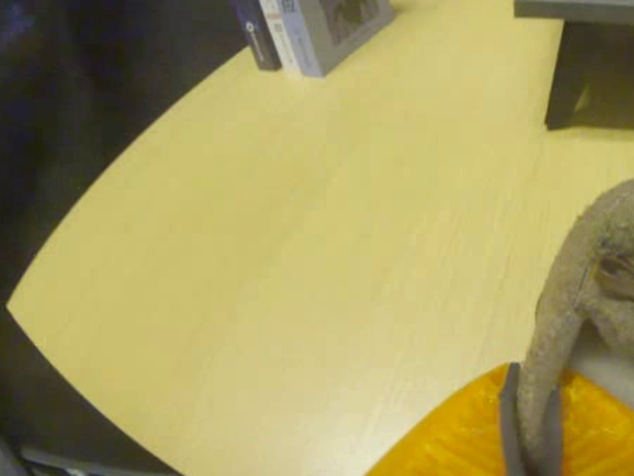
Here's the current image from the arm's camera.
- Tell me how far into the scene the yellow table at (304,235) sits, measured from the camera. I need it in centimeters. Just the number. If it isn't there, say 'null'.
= 34.4
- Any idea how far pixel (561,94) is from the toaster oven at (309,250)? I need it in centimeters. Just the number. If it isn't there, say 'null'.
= null
